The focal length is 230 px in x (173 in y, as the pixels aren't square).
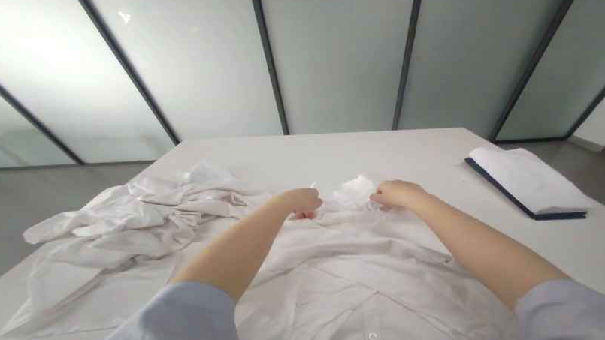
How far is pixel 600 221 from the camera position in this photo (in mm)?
390

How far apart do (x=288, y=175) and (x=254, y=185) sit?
0.111 metres

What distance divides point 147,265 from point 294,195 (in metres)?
0.313

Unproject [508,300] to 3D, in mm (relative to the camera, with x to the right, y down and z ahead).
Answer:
(237, 200, 220)

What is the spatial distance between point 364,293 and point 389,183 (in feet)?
0.851

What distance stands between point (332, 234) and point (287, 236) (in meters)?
0.089

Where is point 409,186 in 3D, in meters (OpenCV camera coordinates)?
(0.205, 0.042, 0.421)

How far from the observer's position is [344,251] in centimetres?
38.3

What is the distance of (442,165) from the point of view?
2.230 feet

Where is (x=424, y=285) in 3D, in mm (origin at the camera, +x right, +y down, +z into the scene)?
(186, 233, 312)

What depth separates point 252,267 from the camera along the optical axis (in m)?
0.305

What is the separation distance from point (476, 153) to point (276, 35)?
1.723 m

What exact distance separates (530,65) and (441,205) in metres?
2.362

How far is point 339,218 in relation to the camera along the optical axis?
47.2 cm

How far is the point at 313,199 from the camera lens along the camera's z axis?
44.5 cm

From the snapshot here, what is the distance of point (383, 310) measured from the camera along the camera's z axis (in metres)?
0.291

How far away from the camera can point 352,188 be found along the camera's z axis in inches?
22.41

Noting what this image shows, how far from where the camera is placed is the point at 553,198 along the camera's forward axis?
42.9 cm
